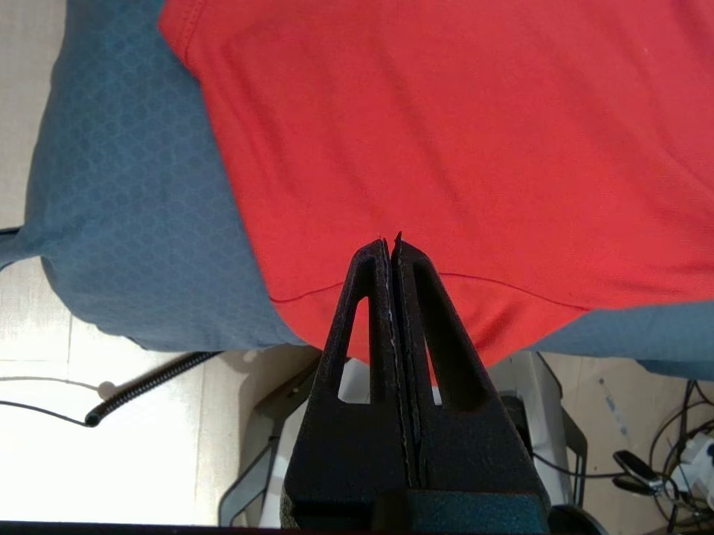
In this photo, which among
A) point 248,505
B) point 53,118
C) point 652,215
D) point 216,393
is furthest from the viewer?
point 216,393

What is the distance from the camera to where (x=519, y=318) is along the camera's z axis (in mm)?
296

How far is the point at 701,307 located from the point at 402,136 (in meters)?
0.278

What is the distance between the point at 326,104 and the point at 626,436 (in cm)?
112.7

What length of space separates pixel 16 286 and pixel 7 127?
225mm

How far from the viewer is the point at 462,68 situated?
23.2 cm

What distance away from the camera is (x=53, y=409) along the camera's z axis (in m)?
0.711

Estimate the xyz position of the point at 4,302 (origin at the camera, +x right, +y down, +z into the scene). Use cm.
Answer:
(-50.7, 5.0, 67.5)

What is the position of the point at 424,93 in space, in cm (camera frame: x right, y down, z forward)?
(3.1, -8.3, 23.2)

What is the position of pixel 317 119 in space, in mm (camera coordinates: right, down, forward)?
(-19, -70, 228)

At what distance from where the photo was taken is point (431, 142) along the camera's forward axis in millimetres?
241

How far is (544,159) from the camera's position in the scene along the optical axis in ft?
0.854

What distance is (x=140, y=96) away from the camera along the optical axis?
21.7 cm

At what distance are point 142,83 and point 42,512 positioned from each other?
0.792 m

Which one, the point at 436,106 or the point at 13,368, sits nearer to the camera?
the point at 436,106

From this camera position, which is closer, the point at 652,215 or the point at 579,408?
the point at 652,215

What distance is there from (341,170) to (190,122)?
0.073m

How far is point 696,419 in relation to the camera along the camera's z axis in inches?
44.14

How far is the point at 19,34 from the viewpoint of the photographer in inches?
25.80

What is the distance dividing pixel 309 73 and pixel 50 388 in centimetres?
70.9

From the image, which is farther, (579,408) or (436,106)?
(579,408)

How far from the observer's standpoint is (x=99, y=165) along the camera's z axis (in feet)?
0.732

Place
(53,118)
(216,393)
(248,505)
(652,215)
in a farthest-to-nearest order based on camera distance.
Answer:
1. (216,393)
2. (248,505)
3. (652,215)
4. (53,118)
